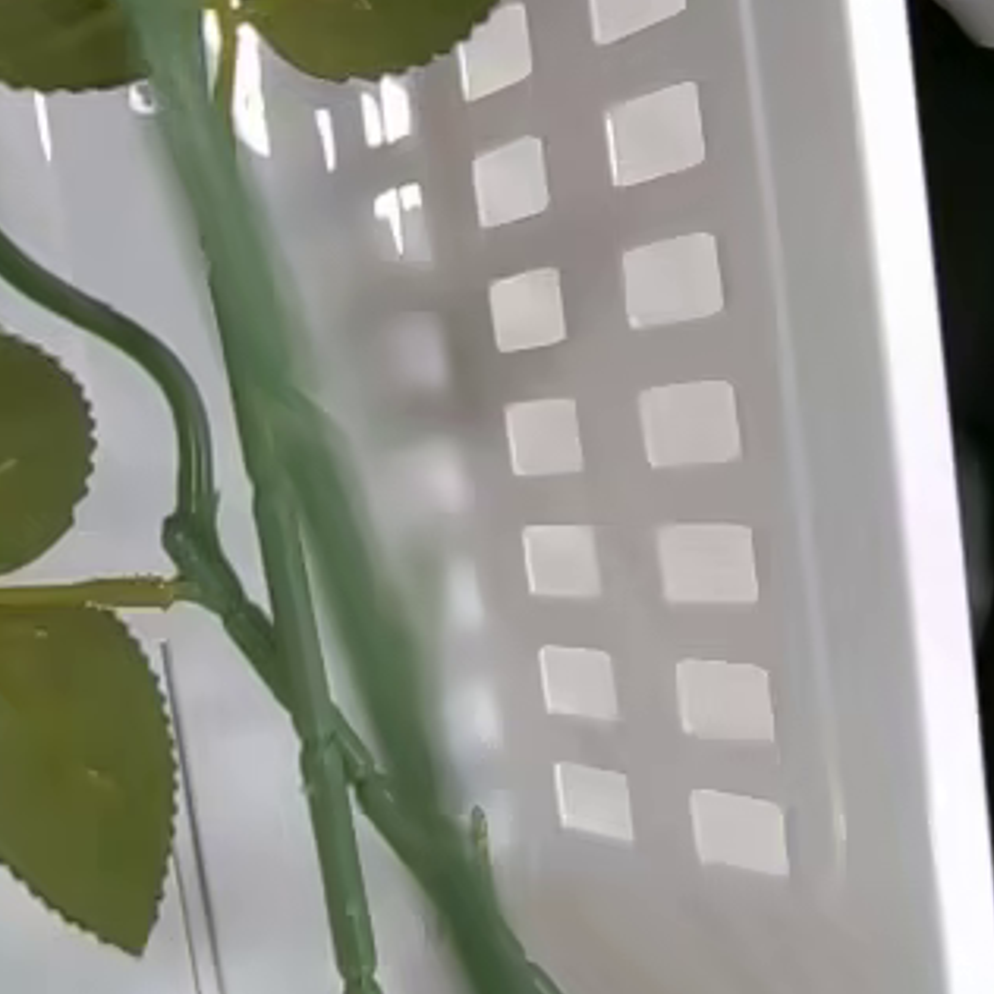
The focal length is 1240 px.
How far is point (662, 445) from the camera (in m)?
0.220
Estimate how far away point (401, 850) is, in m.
0.249
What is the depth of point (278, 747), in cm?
23.6
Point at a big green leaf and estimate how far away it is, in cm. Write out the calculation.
Location: (67, 753)
Endpoints: (34, 608), (34, 891)
Size in pixels = 891 - 608 = 283 px
Physical size ≈ 3.9 cm
Distance from the camera = focal length * physical size / size in pixels = 1240 * 3.9 / 283 = 17.1 cm
